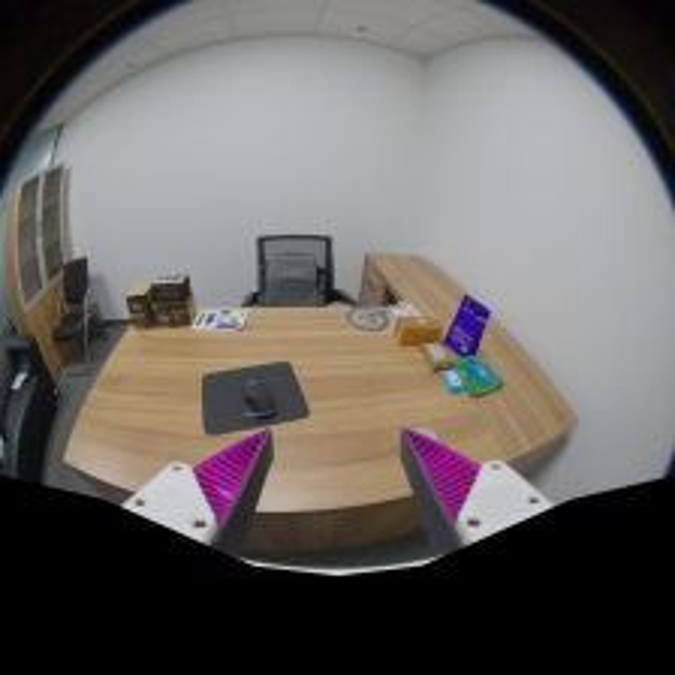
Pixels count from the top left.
From where the camera is, is point (221, 242) the more distant one compared to point (417, 284)?

yep

From where the camera is, is point (269, 329) the more distant one compared to point (444, 314)?

nope

From where the camera is, is point (486, 164) the more distant one compared to point (212, 287)?

nope

Between point (417, 284) and point (486, 164), how far is it? A rough figure will do. Write numbers in words.

three feet

I want to know how far point (384, 299) is from the camera. A rough figure will do. Write numbers in words.

five feet

What is the distance between point (444, 314) and point (212, 287), measured point to point? A rough figure will do. Write numbers in words.

six feet

